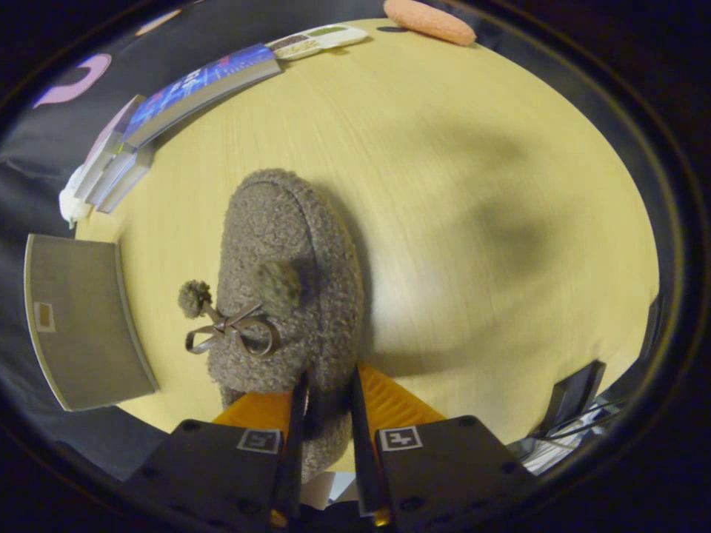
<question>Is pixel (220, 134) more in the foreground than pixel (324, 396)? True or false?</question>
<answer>false</answer>
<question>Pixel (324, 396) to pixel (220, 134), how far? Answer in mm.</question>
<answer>315</answer>
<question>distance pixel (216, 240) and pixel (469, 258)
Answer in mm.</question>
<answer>216</answer>
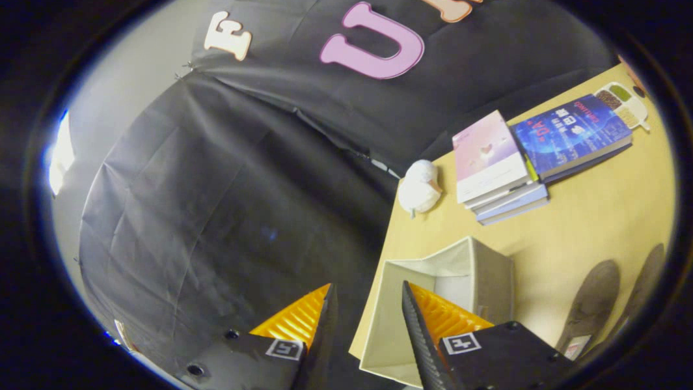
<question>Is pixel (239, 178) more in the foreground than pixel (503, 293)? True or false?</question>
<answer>false</answer>
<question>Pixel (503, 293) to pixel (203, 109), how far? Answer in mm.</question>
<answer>1187</answer>
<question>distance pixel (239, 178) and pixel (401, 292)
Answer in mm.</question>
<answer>670</answer>
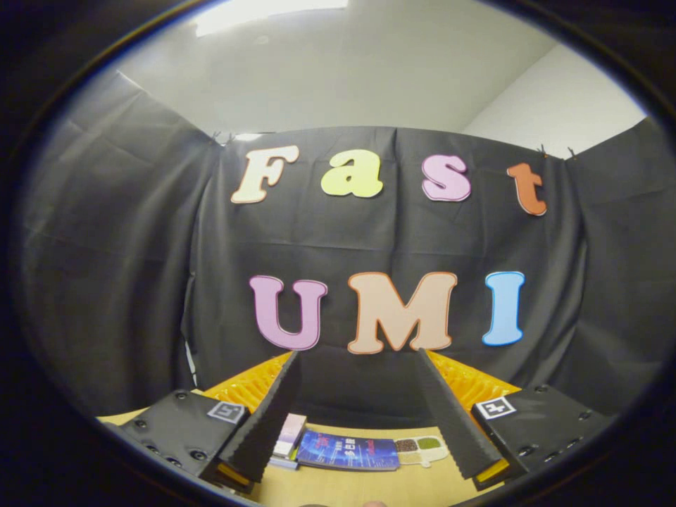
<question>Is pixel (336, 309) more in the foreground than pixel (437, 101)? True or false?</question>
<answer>true</answer>
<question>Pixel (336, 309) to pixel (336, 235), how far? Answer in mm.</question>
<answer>303</answer>
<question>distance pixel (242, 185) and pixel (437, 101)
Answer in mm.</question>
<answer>2394</answer>
